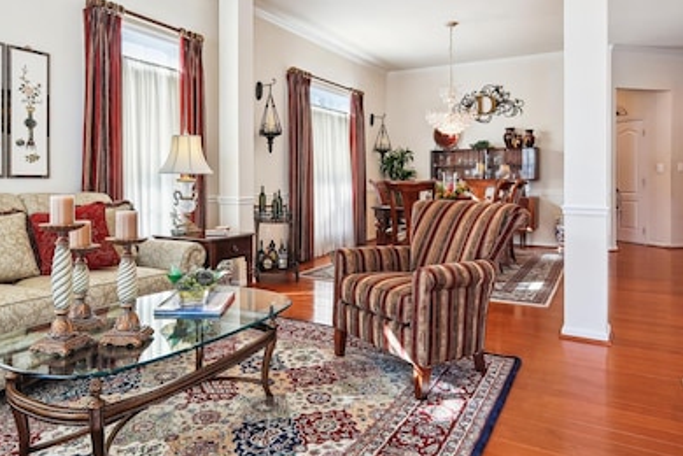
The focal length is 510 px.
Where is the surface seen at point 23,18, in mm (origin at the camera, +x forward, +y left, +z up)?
(3156, 2147, 1414)

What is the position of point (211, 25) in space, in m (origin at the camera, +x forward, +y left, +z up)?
(4.76, 1.28, 1.98)

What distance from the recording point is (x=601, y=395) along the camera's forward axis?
8.91 feet

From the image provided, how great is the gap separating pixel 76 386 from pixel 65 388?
2.0 inches

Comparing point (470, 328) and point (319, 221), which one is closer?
point (470, 328)

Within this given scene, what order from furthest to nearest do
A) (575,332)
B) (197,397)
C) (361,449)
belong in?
(575,332)
(197,397)
(361,449)

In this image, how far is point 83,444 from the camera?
6.62 feet

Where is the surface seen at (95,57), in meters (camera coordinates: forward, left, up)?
(3.54, 1.83, 1.27)

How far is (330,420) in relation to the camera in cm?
231

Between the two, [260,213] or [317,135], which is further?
[317,135]

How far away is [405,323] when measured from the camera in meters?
2.66

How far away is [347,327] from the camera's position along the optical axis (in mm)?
3034

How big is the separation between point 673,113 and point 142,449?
852 centimetres

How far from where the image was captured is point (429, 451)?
2.10 m

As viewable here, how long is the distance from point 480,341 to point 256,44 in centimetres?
413

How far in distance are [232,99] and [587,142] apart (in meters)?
3.08

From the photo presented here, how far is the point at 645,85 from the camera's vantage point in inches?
305

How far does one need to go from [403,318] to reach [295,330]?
3.90 feet

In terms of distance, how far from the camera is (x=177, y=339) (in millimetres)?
1944

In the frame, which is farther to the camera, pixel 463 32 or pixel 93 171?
pixel 463 32

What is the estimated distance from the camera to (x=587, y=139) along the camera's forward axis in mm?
3451

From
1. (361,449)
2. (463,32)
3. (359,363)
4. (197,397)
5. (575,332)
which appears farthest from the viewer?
(463,32)

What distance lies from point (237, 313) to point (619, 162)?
807cm
